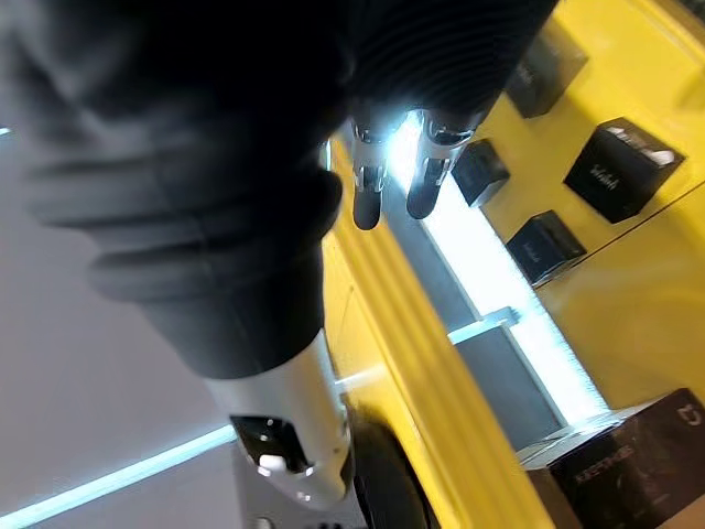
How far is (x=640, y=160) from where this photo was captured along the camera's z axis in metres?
0.406

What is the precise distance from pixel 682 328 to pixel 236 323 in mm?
623

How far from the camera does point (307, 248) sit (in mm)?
63

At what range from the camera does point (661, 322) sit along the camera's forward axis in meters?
0.474

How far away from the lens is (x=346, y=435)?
11.6cm

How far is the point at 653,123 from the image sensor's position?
0.398m

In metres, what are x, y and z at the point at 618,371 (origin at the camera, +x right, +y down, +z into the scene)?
(0.474, 0.161, 0.568)

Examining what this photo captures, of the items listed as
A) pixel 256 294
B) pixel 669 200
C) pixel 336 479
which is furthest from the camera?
pixel 669 200

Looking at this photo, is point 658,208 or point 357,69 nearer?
point 357,69

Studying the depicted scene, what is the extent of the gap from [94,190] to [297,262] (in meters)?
0.033

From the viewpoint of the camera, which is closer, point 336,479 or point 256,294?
point 256,294

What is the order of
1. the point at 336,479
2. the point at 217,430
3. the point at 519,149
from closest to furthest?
1. the point at 336,479
2. the point at 519,149
3. the point at 217,430

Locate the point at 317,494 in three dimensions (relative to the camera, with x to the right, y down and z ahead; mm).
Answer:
(-9, 76, 117)

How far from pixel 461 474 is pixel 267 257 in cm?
20.5

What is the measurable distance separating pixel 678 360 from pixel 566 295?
0.179 m

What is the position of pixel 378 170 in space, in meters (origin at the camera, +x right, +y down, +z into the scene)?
(0.017, -0.052, 0.158)

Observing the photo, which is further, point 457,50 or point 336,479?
point 336,479

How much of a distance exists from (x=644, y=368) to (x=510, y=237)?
0.996 feet

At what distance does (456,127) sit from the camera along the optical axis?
0.103 metres

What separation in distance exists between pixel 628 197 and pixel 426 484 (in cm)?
45.8

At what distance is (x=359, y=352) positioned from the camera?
279 millimetres

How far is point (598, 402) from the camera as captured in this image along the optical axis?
2.033 feet

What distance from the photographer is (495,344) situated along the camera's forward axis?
0.786 meters
